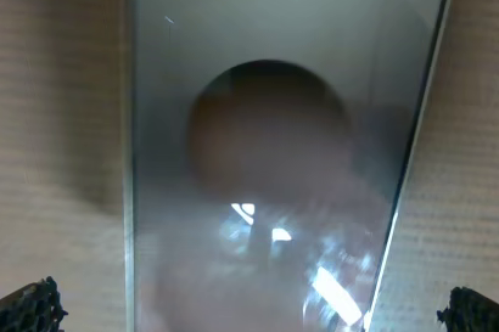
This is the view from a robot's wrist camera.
For alignment with the phone located at (270, 157), how should the TCP move sideways and vertically in the tool frame? Reply in plain English.
=> Needs 0.4 centimetres right and 2.8 centimetres up to point at the phone located at (270, 157).
Robot, how far forward along the gripper's pointing direction is the phone located at (270, 157) from your fingertips? Tell me briefly.
=> Around 2.7 centimetres to go.
